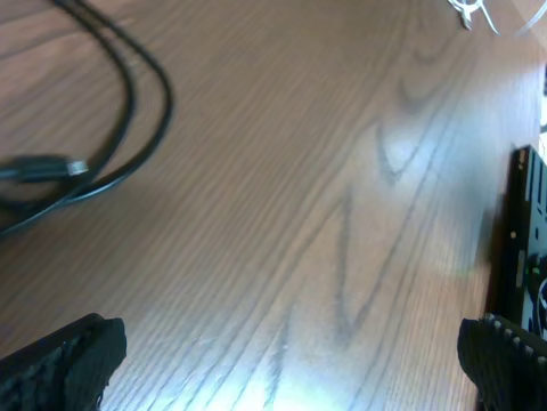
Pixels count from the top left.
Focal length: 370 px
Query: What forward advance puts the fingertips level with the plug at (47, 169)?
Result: 85 mm
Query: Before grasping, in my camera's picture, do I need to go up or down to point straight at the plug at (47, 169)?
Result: up
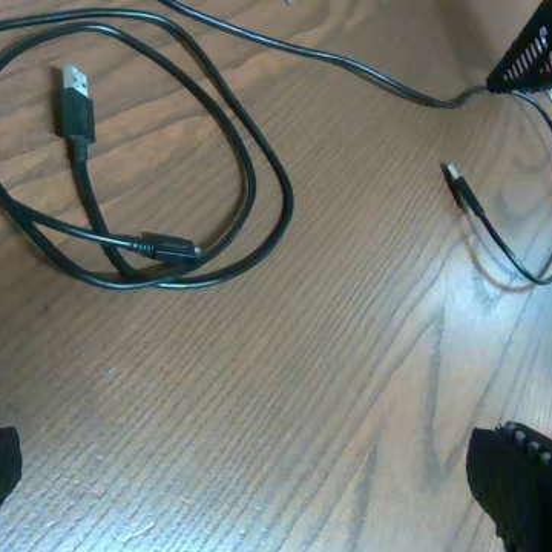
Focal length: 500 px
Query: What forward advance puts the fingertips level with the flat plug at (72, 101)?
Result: 156 mm
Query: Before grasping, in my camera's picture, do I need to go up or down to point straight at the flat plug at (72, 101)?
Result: up
